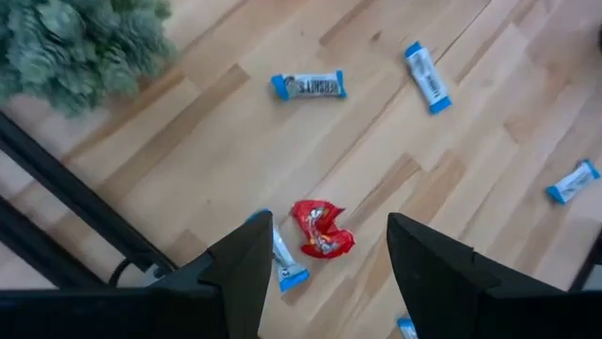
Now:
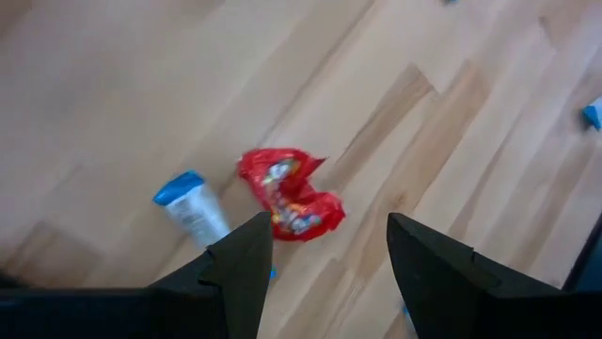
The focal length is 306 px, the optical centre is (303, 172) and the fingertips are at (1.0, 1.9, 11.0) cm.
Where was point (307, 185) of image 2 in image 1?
[333, 225]
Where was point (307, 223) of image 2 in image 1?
[330, 247]
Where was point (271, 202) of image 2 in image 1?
[310, 232]
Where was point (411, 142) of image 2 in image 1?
[405, 202]
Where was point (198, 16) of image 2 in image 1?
[279, 123]
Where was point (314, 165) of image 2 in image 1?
[337, 212]
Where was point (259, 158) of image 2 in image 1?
[304, 205]
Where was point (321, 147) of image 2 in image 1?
[342, 201]
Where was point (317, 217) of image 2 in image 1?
[337, 244]
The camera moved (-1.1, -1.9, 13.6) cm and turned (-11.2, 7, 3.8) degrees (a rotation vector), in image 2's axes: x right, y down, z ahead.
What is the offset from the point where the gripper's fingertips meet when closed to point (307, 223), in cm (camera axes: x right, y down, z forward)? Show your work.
Match in image 1: (330, 247)
Lens distortion: small
With the camera's turn undone = (330, 247) rotated by (11.2, -7, -3.8) degrees = (295, 185)
Parallax in y = 185 - 223 = -38 px
Pixels from centre = 185 - 172 = 13 px
Depth = (focal length * move down - pixels from centre * move ahead) / parallax = (306 * (-1.9) - 13 * 13.6) / (-38) = (-581.4 - 176.8) / (-38) = -758.2 / (-38) = 20.0 cm
Right of the camera = (x - centre x) * depth / focal length = (307 - 303) * 20.0 / 306 = 0.3 cm
Down from the camera = (y - centre y) * depth / focal length = (223 - 172) * 20.0 / 306 = 3.3 cm
Offset = (right, down, depth) - fingertips = (0.3, 3.3, 20.0) - (1.0, 1.9, 11.0) = (-0.7, 1.4, 9.0) cm
Is that point where the fingertips would close? no
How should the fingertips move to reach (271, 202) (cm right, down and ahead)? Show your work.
Match in image 1: (310, 232)
Lens distortion: small
With the camera's turn undone = (310, 232) rotated by (11.2, -7, -3.8) degrees = (275, 172)
Parallax in y = 172 - 202 = -30 px
Pixels from centre = 172 - 172 = 0 px
Depth = (focal length * move down - pixels from centre * move ahead) / parallax = (306 * (-1.9) - 0 * 13.6) / (-30) = (-581.4 - 0) / (-30) = -581.4 / (-30) = 19.4 cm
Right of the camera = (x - centre x) * depth / focal length = (271 - 303) * 19.4 / 306 = -2.0 cm
Down from the camera = (y - centre y) * depth / focal length = (202 - 172) * 19.4 / 306 = 1.9 cm
Offset = (right, down, depth) - fingertips = (-2.0, 1.9, 19.4) - (1.0, 1.9, 11.0) = (-3.0, 0.0, 8.4) cm
Is that point where the fingertips would close? no
